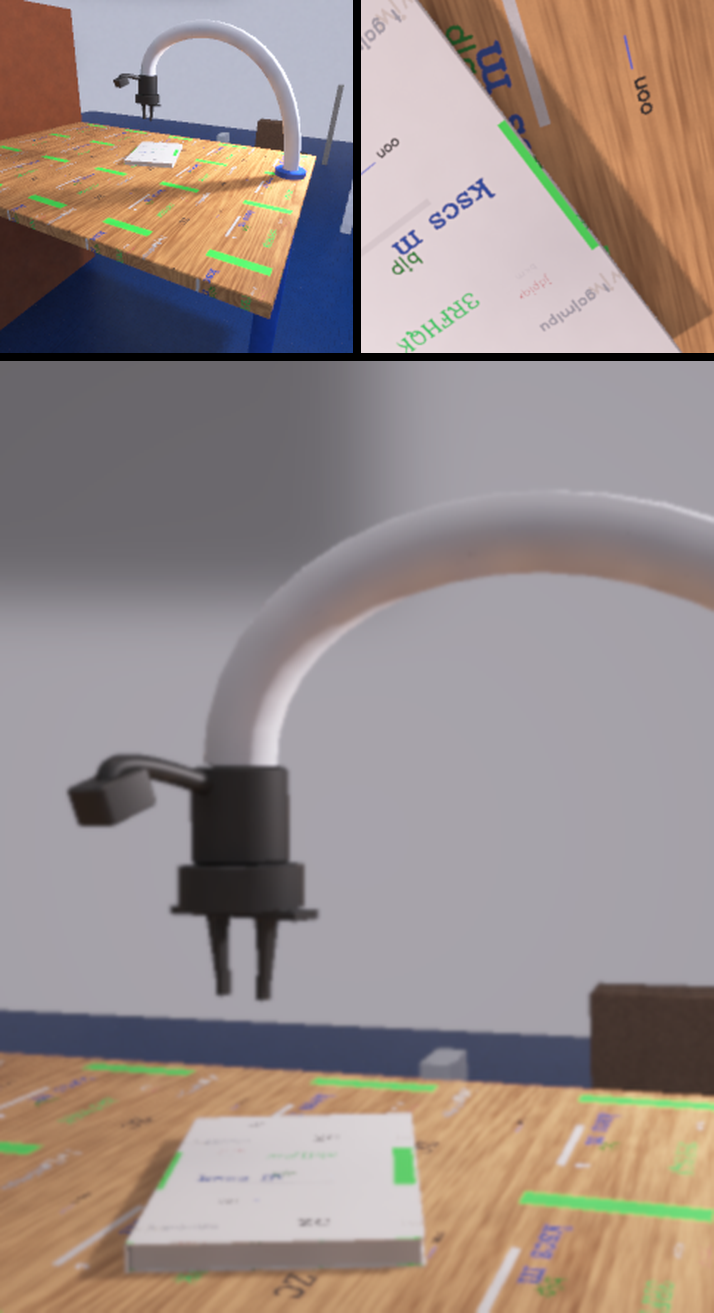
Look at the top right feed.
Operator: Work out how far the book near (395, 234) is from the camera's viewpoint. Tell me briefly.
Robot: It's roughly 9.2 in from the lens.
Operator: Is the spot at pixel (410, 28) or is the spot at pixel (437, 345) the farther one from the camera? Tell me briefly.
Robot: The more distant is the spot at pixel (437, 345).
Operator: Determine the distance from the spot at pixel (525, 349) to the book near (395, 234). Tell me briefly.
Robot: ~3.5 in
Operator: Quick one: depth of the spot at pixel (606, 47)? Tell me briefly.
Robot: 9.6 in, roughly.
Operator: Distance of the spot at pixel (525, 349) from camera < 30 in?
Robot: Yes
